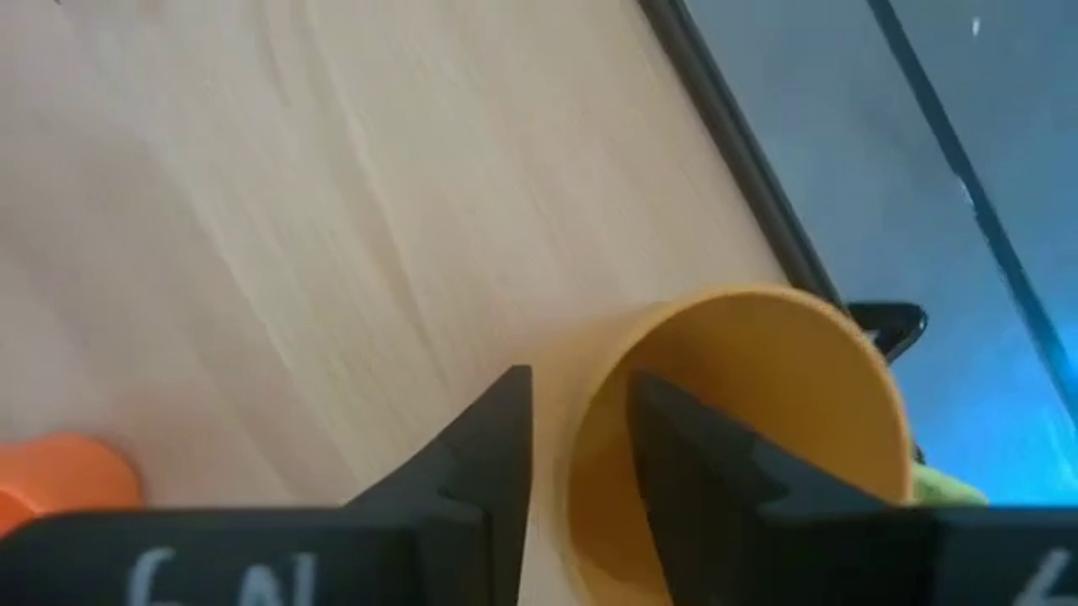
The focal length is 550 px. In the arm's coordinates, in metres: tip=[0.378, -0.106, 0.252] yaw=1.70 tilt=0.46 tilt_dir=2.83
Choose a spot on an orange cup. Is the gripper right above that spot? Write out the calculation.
Orange cup: at (64, 473)
Where the gripper would land: (504, 359)
Error right in the image ≈ -0.200 m
Error up in the image ≈ -0.057 m
Image right, in the arm's axes = (cos(yaw), sin(yaw)) = (cos(1.70), sin(1.70)) = (-0.129, 0.992)
Image up, in the arm's axes = (-sin(yaw), cos(yaw)) = (-0.992, -0.129)
Move = error right × image right + error up × image up = -0.200 × (-0.129, 0.992) + (-0.057) × (-0.992, -0.129) = (0.082, -0.191) m
Target = tip + move = (0.378, -0.106) + (0.082, -0.191) = (0.460, -0.297) m
Distance to move = √(0.082² + (-0.191)²) = 0.208 m
Lined up (within 0.02 m)? 0.208 ≥ 0.02, so no
